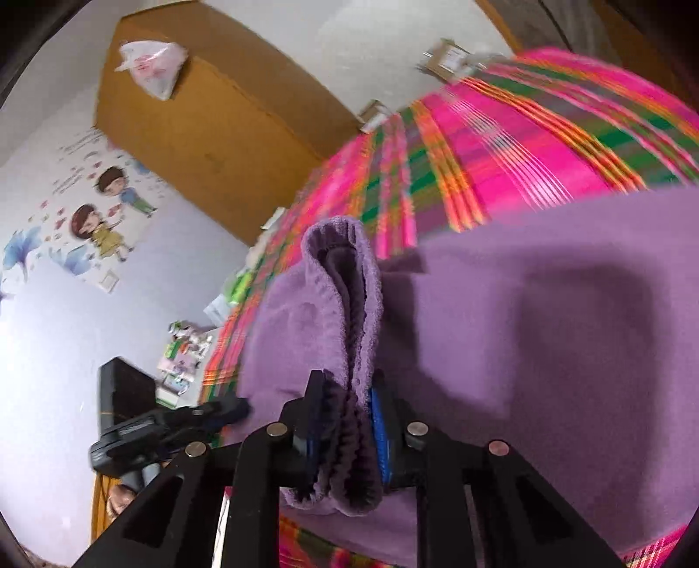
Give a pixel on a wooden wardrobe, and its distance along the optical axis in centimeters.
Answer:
(218, 122), 83.2 centimeters

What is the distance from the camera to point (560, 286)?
0.308ft

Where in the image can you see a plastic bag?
[150, 65]

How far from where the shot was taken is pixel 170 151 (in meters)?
0.98

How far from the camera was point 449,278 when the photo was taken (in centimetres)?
13.8

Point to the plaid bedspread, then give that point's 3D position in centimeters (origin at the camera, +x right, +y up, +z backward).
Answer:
(502, 144), at (15.2, 15.8, -19.5)

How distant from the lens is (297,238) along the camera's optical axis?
444 mm

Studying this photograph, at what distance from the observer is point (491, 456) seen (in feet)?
0.20

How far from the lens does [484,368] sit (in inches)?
4.22

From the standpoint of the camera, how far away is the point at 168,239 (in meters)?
1.22

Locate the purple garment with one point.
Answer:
(545, 349)

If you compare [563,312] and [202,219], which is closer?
[563,312]

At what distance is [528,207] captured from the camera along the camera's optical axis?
0.14 m

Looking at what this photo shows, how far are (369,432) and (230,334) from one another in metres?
0.39

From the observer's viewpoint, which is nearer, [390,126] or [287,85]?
[390,126]

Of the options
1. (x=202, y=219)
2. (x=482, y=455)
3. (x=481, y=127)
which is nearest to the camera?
(x=482, y=455)

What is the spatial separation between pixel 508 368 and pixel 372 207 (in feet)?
0.84

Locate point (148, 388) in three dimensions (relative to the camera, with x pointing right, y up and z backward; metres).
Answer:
(-0.231, -0.096, -0.240)

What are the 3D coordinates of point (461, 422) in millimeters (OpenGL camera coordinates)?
(52, -52, -105)

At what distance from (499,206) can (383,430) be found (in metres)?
0.17

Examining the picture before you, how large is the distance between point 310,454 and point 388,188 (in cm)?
30.9
